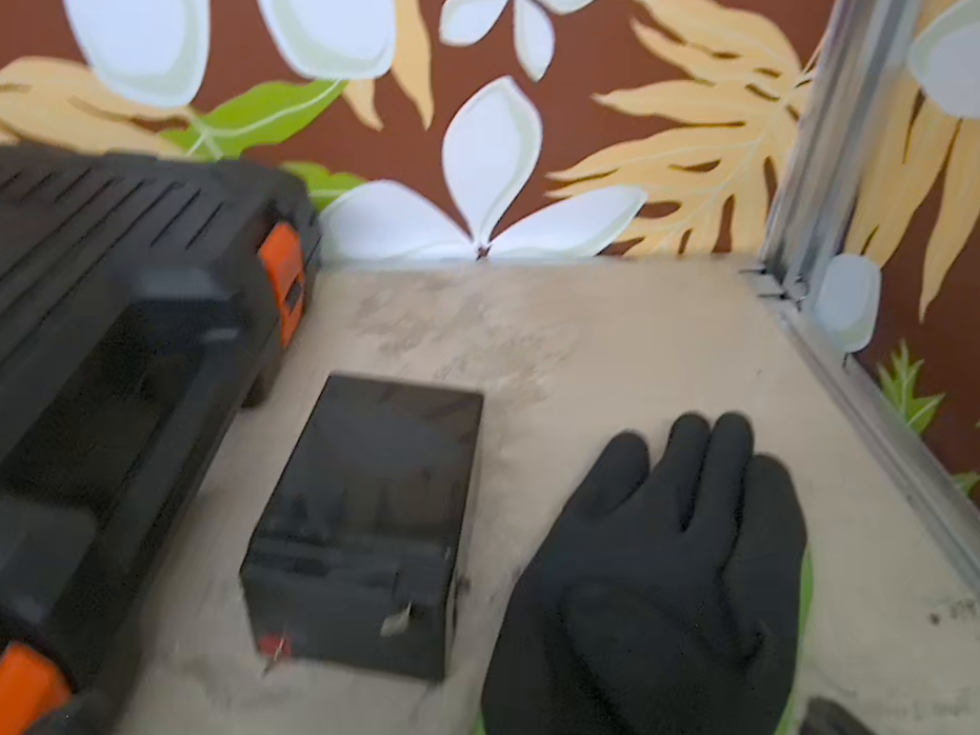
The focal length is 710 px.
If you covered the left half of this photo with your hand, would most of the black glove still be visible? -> yes
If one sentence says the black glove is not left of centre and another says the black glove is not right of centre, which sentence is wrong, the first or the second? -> the second
